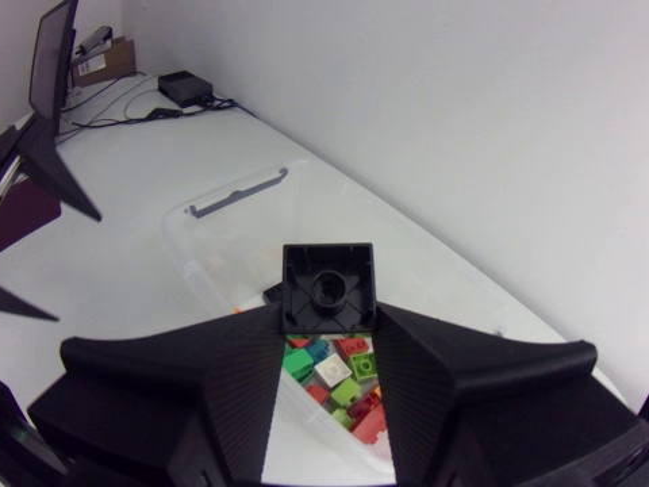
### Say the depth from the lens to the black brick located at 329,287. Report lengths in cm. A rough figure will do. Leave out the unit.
10

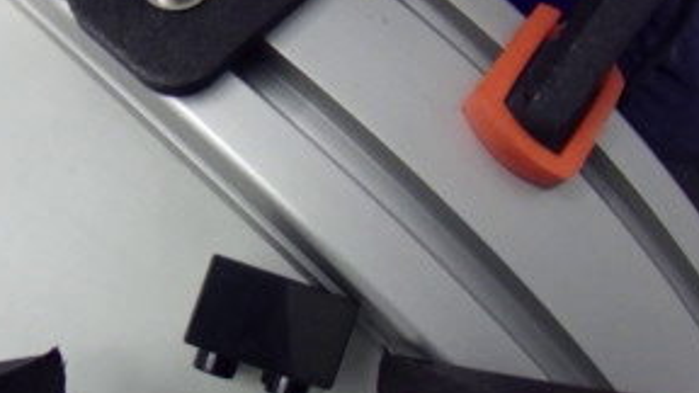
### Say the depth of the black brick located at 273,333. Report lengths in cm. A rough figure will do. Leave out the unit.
11

